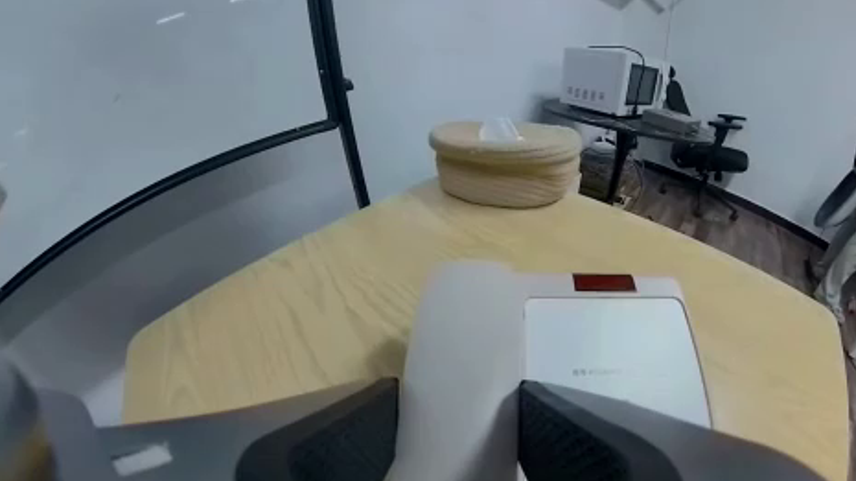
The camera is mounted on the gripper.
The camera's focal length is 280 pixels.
**For a 200 mm opening, is the round wooden tissue box narrow enough? Answer yes or no.**
Yes.

**I want to know how far the round wooden tissue box near column 507, row 163 is from the white handset near column 468, row 343.**
262 mm.

**Longest side of the round wooden tissue box — how long?**
188 mm.

**The round wooden tissue box or the white handset, which one's closer?**
The white handset.

